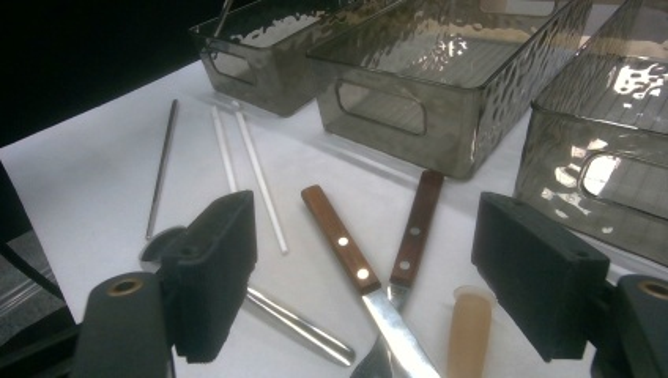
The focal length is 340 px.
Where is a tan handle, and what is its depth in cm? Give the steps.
Position in the image: (471, 315)
Edges: (451, 330), (487, 335)
Apparent size = √((487 - 451)² + (335 - 330)²) = 36 px
Actual size ≈ 1.6 cm
Depth = focal length × actual size / apparent size = 340 × 1.6 / 36 = 15.1 cm
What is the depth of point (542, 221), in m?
0.080
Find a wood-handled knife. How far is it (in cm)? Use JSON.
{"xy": [411, 358], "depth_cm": 16.6}
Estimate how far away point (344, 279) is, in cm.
21.1
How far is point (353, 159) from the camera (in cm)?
29.7
